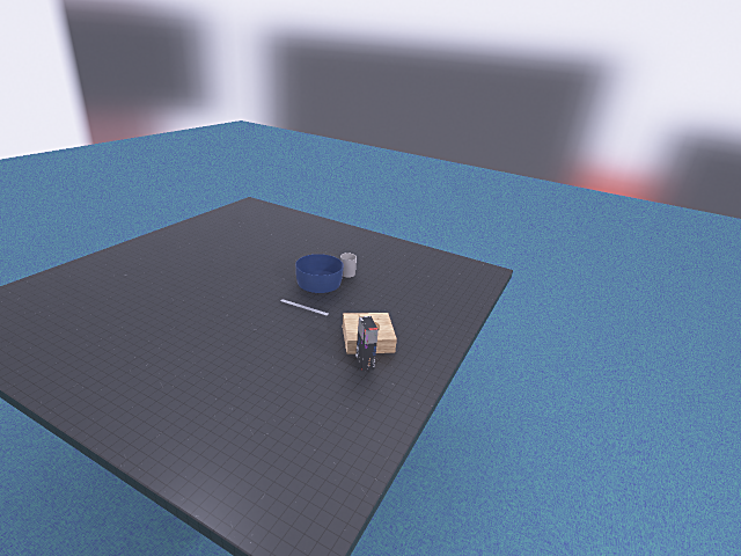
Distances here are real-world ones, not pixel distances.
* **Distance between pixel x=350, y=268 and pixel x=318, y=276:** 13.7 centimeters
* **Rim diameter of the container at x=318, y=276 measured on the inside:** 13.1 centimeters
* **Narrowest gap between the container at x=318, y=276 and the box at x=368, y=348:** 28.2 centimeters
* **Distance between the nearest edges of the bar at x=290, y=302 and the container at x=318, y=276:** 7.4 centimeters
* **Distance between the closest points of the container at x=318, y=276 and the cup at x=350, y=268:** 1.1 centimeters
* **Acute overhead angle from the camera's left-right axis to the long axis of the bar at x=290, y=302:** 23 degrees
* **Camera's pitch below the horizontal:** 28 degrees
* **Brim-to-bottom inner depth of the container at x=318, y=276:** 5.2 centimeters
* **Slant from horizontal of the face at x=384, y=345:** 89 degrees
